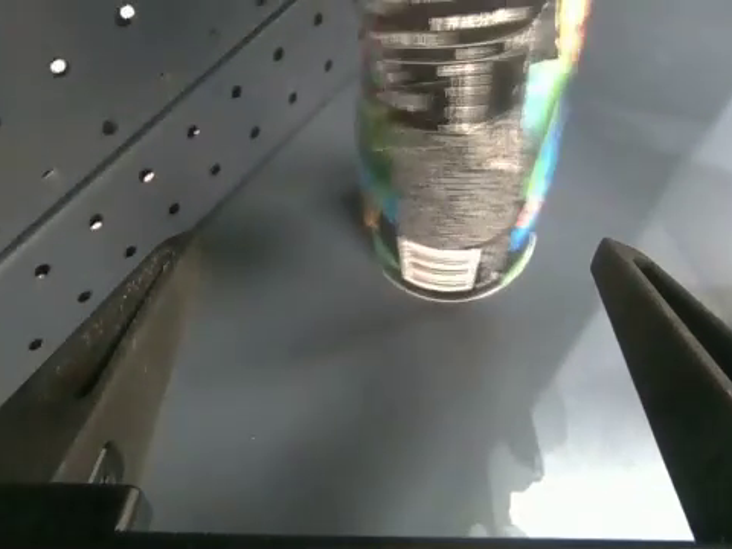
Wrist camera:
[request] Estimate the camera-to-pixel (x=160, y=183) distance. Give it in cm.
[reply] about 19.1 centimetres
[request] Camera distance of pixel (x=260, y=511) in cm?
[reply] about 17.2 centimetres
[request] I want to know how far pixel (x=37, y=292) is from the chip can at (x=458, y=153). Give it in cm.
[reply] about 15.3 centimetres
